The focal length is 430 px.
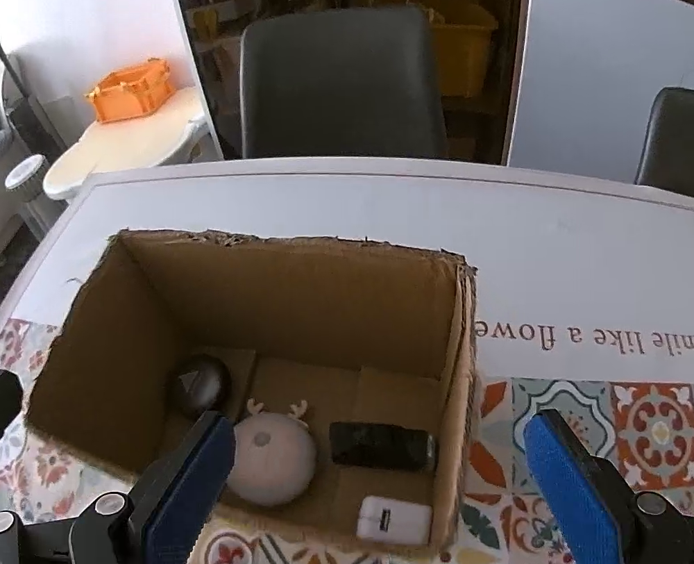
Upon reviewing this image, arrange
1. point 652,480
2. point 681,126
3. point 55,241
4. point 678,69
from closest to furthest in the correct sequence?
point 652,480 < point 681,126 < point 55,241 < point 678,69

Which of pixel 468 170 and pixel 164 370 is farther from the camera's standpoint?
pixel 468 170

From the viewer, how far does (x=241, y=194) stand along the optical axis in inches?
20.68

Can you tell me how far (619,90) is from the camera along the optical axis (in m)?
0.739

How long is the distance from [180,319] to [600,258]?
41.6 centimetres

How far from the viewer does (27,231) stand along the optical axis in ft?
5.509

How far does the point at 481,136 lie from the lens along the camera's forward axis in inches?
44.75

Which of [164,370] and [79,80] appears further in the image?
[79,80]

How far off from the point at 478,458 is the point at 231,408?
0.194 metres

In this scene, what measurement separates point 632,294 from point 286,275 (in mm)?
343

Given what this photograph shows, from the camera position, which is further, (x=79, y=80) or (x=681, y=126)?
(x=79, y=80)

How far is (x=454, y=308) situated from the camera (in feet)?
0.788

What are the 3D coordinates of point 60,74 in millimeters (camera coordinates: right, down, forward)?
(-1276, -919, 1411)

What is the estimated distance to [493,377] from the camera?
0.332 metres

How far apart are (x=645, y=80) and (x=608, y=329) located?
2.395ft

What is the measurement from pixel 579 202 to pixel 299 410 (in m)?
0.399

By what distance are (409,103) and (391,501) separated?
0.707m

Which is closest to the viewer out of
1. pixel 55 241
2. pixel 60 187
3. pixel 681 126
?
pixel 681 126

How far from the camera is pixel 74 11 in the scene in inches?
46.74

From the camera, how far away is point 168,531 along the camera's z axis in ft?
0.231

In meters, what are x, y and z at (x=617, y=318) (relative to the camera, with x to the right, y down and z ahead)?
(0.257, 0.033, 0.350)

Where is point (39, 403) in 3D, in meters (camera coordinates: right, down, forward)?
(-0.179, 0.066, 0.192)

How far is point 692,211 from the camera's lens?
43.4 cm
